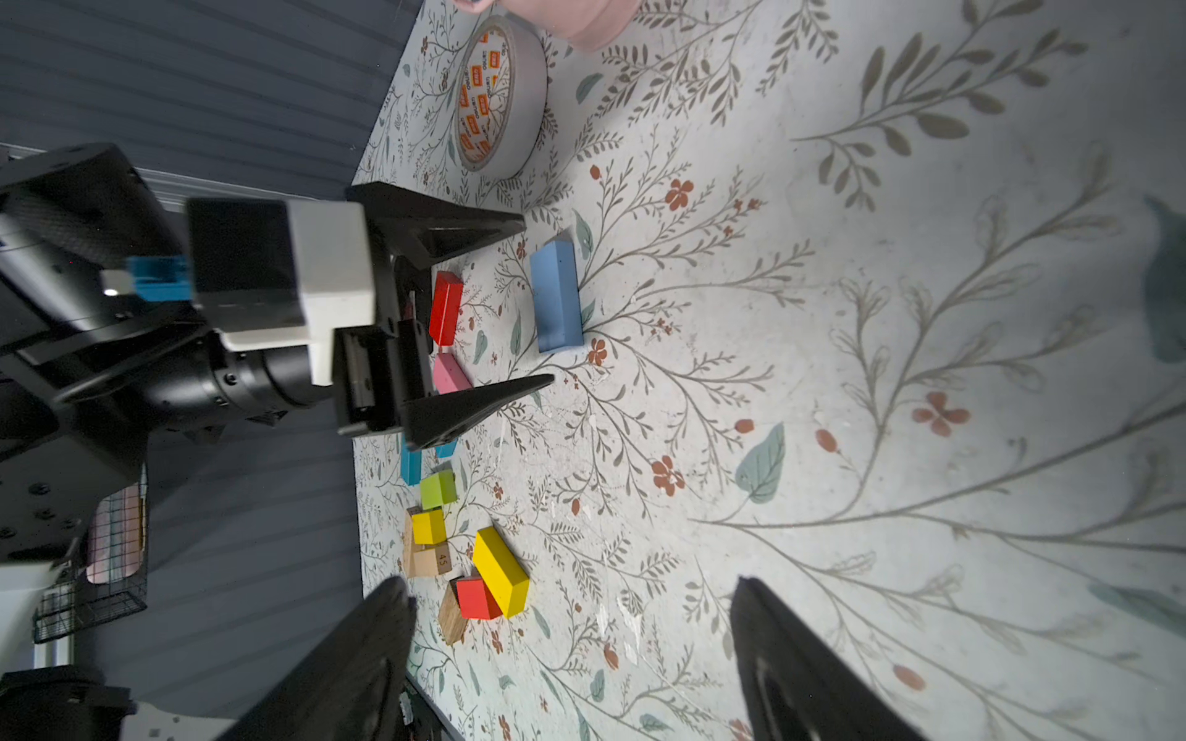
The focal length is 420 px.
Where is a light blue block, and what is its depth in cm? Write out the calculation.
Location: (553, 263)
Opposite edges: (550, 242), (561, 348)
Size in the image = sqrt((561 - 550)**2 + (348 - 242)**2) = 107 px
Actual size ~ 6.1 cm
Distance = focal length * actual size / size in the image = 420 * 6.1 / 107 = 23.9 cm
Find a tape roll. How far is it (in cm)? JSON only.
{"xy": [479, 132], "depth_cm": 33.3}
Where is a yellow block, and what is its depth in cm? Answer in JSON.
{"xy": [504, 577], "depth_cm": 31.0}
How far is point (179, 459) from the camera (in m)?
0.670
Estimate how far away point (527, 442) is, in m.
0.309
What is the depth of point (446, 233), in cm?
24.8
